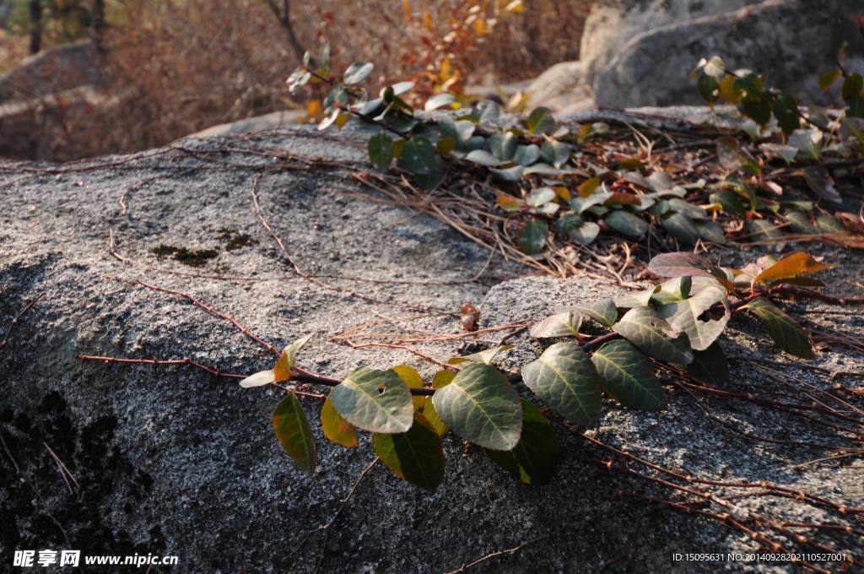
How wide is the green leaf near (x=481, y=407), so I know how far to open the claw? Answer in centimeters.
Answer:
4.0 centimetres.
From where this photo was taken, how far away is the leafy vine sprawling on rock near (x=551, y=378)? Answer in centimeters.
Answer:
55.1 centimetres.
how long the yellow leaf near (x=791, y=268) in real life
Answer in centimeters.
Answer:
5.3 centimetres.
